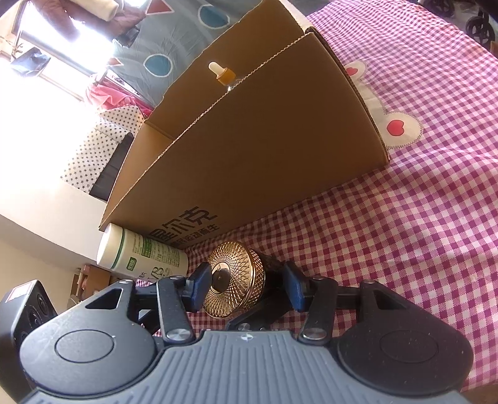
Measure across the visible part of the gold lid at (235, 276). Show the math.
True size ≈ 4.2 cm
Edges: (232, 313), (238, 242)
Apparent size = √((238 − 232)² + (313 − 242)²) = 71 px
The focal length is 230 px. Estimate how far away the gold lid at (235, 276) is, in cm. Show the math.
Distance from the camera = focal length × true size / apparent size = 230 × 4.2 / 71 = 13.6 cm
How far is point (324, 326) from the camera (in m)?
0.061
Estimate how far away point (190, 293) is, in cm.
9.6
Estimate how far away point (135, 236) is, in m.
0.229
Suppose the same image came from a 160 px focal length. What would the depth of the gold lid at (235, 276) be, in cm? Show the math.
Distance from the camera = focal length × true size / apparent size = 160 × 4.2 / 71 = 9.5 cm
